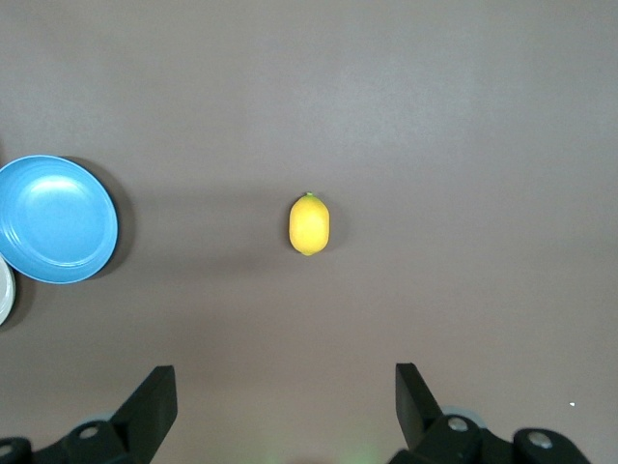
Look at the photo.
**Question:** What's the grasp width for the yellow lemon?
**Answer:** Approximately 0.056 m

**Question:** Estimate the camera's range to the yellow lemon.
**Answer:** Approximately 0.528 m

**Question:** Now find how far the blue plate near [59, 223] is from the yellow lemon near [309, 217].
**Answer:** Approximately 0.391 m

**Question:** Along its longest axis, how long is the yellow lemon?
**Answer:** Approximately 0.090 m

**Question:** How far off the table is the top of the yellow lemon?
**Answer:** Approximately 0.057 m

